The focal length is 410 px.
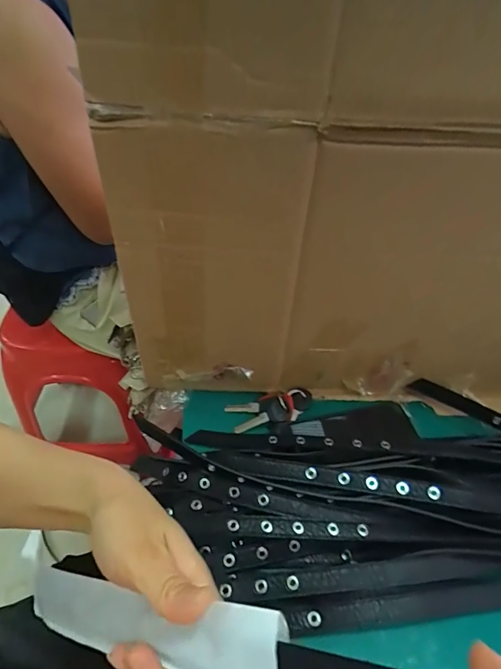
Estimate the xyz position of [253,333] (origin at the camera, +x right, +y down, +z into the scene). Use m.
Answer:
(0.004, -0.001, 0.437)

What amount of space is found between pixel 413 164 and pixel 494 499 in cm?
32.2

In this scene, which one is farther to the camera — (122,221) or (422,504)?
(422,504)

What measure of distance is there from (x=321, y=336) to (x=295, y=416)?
0.359 ft

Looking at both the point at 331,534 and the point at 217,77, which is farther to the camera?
the point at 331,534

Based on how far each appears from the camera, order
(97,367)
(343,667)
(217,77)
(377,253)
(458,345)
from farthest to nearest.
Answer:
(97,367) → (458,345) → (377,253) → (217,77) → (343,667)

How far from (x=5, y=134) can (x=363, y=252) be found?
1.612ft

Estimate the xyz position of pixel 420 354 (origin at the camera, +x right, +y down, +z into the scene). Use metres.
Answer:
(0.191, 0.022, 0.457)

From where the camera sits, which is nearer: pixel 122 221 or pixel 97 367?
pixel 122 221

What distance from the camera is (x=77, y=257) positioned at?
0.670 metres

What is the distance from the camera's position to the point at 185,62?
0.295 m

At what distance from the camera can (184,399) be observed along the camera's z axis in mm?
497

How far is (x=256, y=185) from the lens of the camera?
31.3 centimetres

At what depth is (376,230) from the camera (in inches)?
13.84

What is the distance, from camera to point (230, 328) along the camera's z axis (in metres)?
0.430

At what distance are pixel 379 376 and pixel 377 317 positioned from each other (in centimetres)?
9.0

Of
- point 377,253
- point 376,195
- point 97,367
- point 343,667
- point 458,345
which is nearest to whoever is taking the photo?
point 343,667

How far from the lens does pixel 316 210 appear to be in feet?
1.094

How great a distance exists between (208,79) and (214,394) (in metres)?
0.337

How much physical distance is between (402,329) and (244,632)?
318mm

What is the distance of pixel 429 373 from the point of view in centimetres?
48.6

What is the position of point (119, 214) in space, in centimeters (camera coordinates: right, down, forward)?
(-10.9, -9.9, 33.8)

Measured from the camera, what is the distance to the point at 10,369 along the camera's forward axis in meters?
0.882
